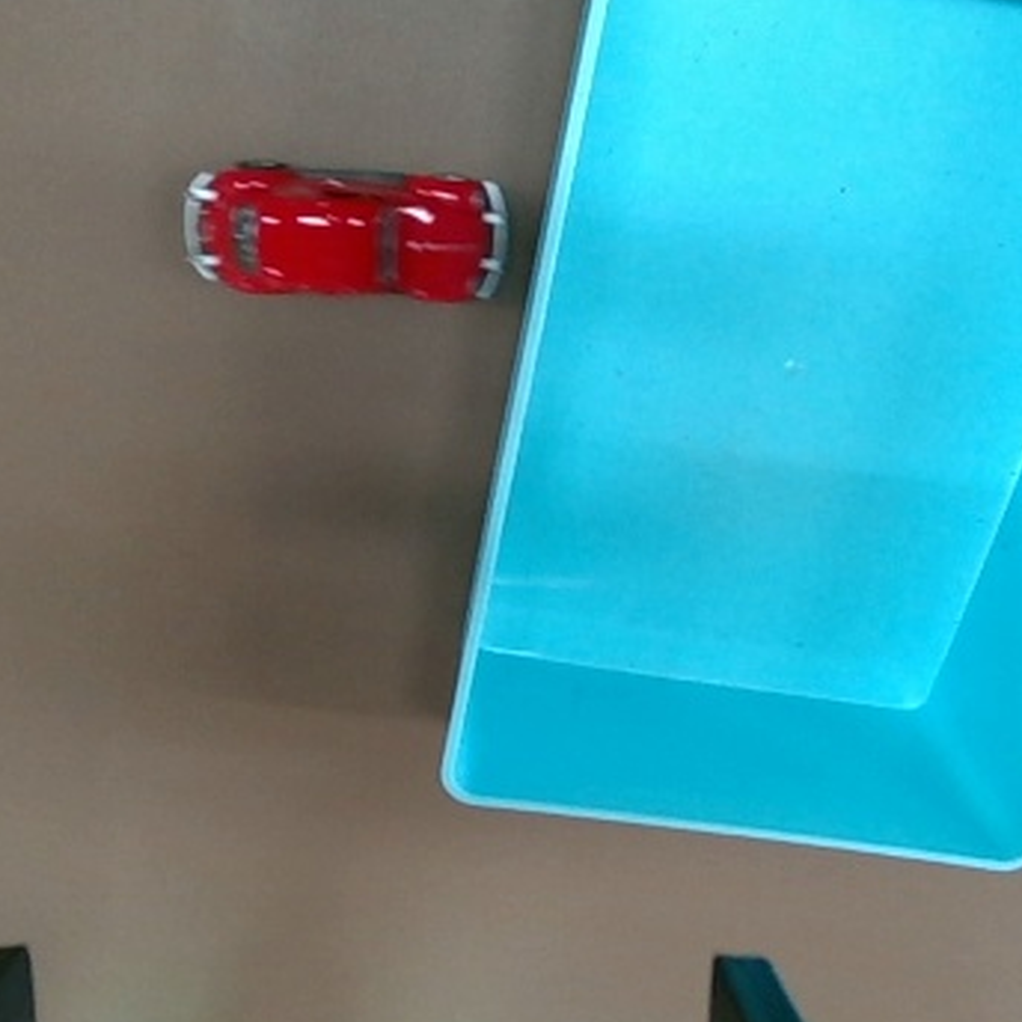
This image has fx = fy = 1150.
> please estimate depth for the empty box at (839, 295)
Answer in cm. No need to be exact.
45cm.
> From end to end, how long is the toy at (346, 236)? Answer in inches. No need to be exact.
5in.
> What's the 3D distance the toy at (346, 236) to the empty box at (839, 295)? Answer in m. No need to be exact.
0.20m.
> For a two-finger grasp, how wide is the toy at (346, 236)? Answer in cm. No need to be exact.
4cm.
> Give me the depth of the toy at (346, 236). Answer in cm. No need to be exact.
41cm.
